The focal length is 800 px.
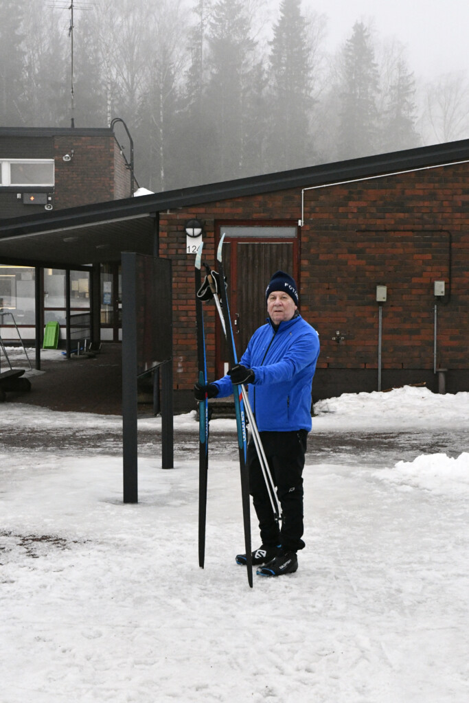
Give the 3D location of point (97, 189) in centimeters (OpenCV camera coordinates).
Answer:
(-434, -514, 2519)

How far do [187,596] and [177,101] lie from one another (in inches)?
2238

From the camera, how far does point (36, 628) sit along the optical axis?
3902 millimetres

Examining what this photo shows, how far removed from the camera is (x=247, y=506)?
4.41 m

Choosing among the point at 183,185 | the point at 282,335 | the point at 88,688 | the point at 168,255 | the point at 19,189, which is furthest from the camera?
the point at 183,185

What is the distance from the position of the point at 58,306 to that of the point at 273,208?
1458 centimetres

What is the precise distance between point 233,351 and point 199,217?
7732 mm

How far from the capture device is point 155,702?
3170mm

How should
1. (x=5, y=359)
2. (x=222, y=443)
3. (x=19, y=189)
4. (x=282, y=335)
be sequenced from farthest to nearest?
(x=19, y=189), (x=5, y=359), (x=222, y=443), (x=282, y=335)

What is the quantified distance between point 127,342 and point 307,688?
342 cm

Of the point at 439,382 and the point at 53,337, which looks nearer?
the point at 439,382

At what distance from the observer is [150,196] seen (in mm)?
11547

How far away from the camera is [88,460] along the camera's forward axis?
8133 millimetres

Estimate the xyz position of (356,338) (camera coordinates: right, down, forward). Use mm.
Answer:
(1841, -203, 12062)

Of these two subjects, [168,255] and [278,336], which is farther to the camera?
[168,255]

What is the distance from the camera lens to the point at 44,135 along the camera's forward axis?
25562 millimetres

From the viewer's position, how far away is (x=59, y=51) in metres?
62.9

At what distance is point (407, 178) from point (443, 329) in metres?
2.34

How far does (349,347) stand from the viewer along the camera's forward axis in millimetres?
12062

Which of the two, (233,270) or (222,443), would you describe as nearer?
(222,443)

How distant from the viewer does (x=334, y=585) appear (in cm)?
455

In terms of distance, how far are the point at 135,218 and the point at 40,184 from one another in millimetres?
14984

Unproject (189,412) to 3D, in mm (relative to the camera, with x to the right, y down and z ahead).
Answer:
(-659, 898, 11766)
